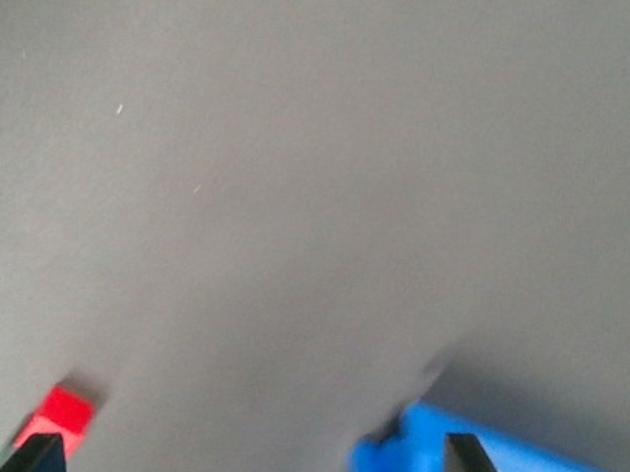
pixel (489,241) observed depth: 46.0 cm
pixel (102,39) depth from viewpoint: 38.1 cm
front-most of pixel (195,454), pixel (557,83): pixel (557,83)
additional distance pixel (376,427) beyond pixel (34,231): 9.0 cm
